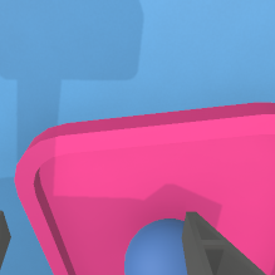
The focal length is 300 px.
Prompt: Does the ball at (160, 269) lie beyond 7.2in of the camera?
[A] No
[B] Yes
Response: [A] No

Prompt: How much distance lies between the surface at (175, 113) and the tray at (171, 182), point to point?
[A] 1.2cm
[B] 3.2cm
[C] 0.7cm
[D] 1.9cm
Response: [B] 3.2cm

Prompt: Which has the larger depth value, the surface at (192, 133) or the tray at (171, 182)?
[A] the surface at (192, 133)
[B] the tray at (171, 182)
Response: [B] the tray at (171, 182)

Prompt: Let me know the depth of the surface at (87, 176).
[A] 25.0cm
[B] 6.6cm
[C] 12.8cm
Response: [C] 12.8cm

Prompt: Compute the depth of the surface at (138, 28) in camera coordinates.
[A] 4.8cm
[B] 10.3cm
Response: [B] 10.3cm

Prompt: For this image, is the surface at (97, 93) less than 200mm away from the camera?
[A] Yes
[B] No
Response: [A] Yes

